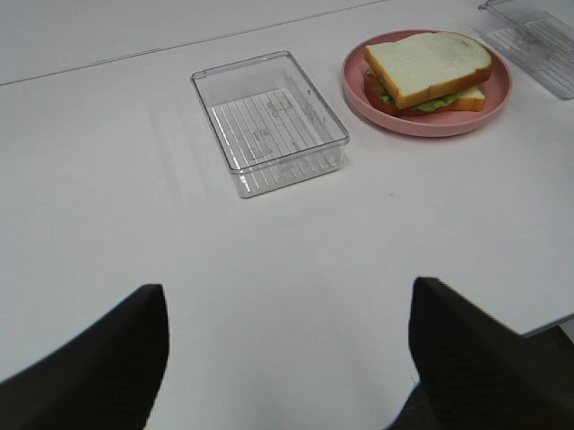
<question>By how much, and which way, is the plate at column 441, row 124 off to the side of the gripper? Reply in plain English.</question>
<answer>The arm's lateral step to align the jaws with the plate at column 441, row 124 is 7.2 inches right.</answer>
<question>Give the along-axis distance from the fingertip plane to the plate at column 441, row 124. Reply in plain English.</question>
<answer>Counting only the direction the gripper points, the plate at column 441, row 124 is ahead of the jaw tips by 15.5 inches.</answer>
